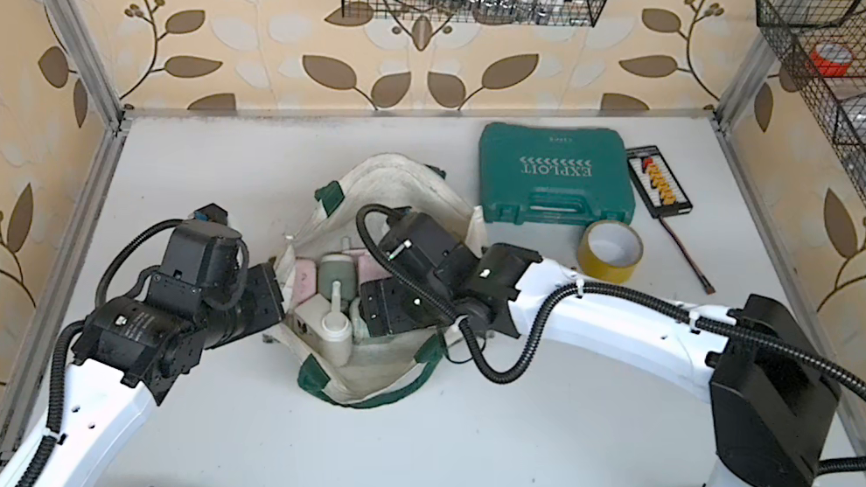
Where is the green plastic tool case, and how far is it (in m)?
(531, 175), 1.067 m
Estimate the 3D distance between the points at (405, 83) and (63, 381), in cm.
84.6
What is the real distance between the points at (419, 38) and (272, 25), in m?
0.255
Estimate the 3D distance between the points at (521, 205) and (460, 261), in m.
0.395
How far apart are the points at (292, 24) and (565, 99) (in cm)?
53.4
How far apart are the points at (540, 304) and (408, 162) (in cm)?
31.9
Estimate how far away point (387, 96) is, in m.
1.227
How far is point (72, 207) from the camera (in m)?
1.145
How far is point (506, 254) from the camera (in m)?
0.625
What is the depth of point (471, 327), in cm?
60.4
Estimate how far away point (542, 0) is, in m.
0.872
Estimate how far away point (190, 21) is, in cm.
109.9
